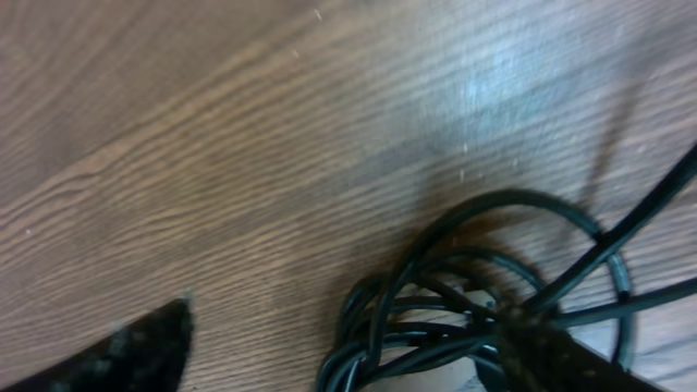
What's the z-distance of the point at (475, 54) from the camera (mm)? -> Approximately 140 millimetres.
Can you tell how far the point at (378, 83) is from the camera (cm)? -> 15.3 centimetres from the camera.
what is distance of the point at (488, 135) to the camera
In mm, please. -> Approximately 141 millimetres.
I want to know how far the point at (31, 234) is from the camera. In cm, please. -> Approximately 23.2 centimetres.
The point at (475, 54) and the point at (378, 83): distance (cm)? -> Straight line: 4.0 centimetres.
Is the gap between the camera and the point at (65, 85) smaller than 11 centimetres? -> no
